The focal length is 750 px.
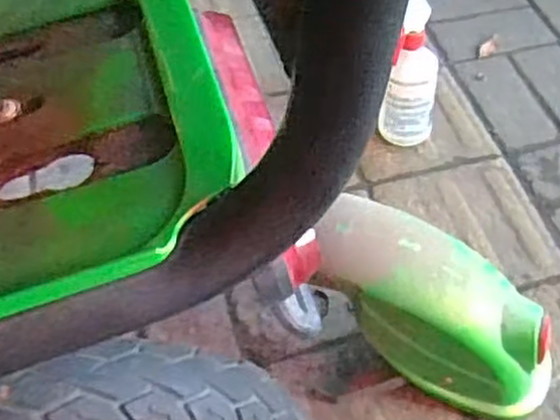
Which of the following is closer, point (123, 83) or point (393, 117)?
point (123, 83)

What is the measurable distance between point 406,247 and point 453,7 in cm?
66.9

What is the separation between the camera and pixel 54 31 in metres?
0.26

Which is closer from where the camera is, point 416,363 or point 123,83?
point 123,83

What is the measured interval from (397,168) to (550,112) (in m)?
0.26

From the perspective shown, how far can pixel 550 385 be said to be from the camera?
0.76m

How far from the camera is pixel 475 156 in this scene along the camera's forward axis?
38.63 inches

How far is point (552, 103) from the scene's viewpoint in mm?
1038

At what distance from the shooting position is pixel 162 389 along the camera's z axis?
0.39 metres

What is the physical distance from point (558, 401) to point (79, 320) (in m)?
0.68

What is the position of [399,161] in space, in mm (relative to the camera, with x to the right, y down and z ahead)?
(158, -64, 972)

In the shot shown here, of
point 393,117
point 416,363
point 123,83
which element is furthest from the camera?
point 393,117

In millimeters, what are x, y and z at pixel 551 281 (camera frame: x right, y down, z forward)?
(320, 85, 858)

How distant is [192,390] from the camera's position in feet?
1.30

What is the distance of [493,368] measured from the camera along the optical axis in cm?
68.3

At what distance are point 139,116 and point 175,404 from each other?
7.93 inches

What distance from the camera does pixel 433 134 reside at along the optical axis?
39.65 inches

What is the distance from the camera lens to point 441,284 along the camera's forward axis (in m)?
0.65

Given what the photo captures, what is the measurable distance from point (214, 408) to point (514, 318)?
36.2cm

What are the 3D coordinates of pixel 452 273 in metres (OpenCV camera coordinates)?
(0.153, 0.056, 0.653)

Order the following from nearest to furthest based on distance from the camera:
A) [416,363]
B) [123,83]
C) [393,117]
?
[123,83] → [416,363] → [393,117]

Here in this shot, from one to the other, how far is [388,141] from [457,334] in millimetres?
402
